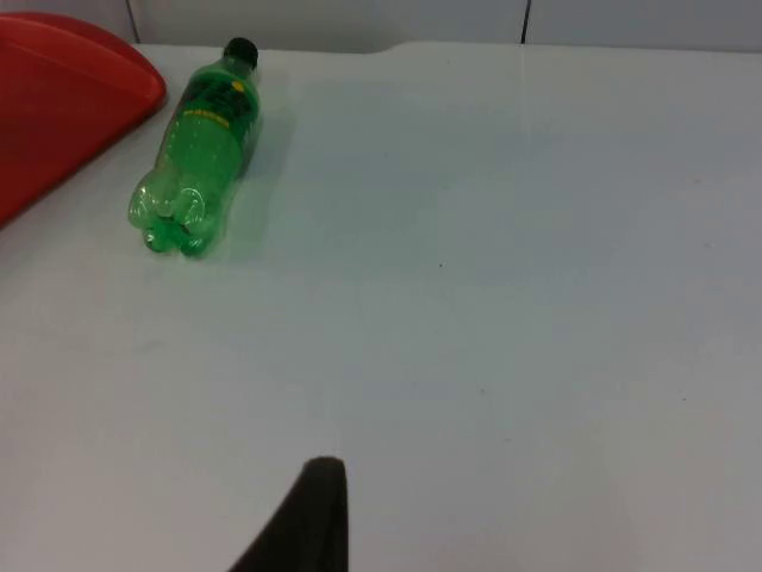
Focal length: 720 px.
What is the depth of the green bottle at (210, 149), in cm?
52.5
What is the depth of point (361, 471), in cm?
42.0
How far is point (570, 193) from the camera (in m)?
0.576
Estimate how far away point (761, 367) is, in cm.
46.6
